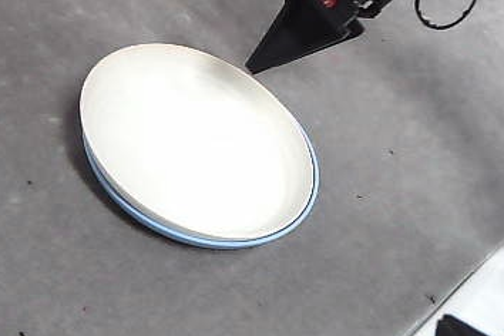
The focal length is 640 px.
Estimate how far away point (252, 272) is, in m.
0.491
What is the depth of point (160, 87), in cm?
55.9
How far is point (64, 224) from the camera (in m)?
0.468
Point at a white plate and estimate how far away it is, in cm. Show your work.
Location: (192, 141)
Edge pixels: (94, 68), (294, 224)
Size in pixels = √((294 − 94)² + (224 − 68)²) = 254 px
Physical size ≈ 20.2 cm
Distance from the camera = focal length × physical size / size in pixels = 640 × 20.2 / 254 = 50.9 cm
